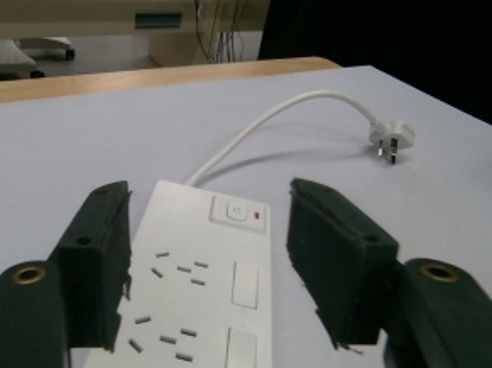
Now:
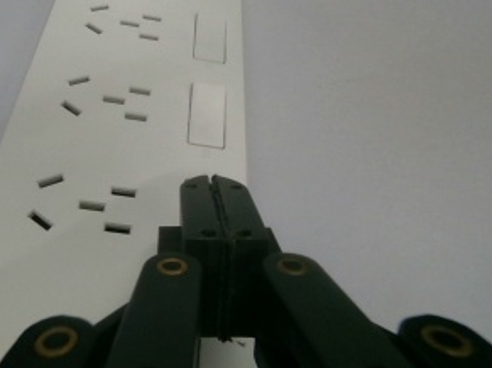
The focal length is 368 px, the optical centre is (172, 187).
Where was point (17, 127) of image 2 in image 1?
[93, 361]
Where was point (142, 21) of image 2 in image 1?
[193, 267]
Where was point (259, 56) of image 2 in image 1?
[286, 289]
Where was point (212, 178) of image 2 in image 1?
out of view
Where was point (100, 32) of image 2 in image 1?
[161, 276]
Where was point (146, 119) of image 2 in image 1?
[191, 360]
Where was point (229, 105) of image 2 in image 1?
[259, 351]
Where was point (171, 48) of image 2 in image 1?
[214, 293]
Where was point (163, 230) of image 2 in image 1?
out of view
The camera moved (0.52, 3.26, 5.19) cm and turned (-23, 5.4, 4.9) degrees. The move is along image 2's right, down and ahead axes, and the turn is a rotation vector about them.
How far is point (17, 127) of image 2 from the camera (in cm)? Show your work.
In image 1: (93, 361)
Lens distortion: small
Corrected for the turn = (93, 361) rotated by (23, -5.4, -4.9) degrees = (73, 211)
Shift in y = 211 − 127 = 84 px
Pixels from centre = 211 − 187 = 24 px
Depth = (focal length × move down − pixels from centre × move ahead) / shift = (368 × 3.26 − 24 × 5.19) / 84 = (1199.68 − 124.56) / 84 = 1075.12 / 84 = 12.8 cm
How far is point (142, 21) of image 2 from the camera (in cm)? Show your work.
In image 1: (193, 267)
Lens distortion: small
Corrected for the turn = (193, 267) rotated by (23, -5.4, -4.9) degrees = (158, 117)
Shift in y = 117 − 21 = 96 px
Pixels from centre = 117 − 187 = -70 px
Depth = (focal length × move down − pixels from centre × move ahead) / shift = (368 × 3.26 − (-70) × 5.19) / 96 = (1199.68 − (-363.3)) / 96 = 1562.98 / 96 = 16.3 cm
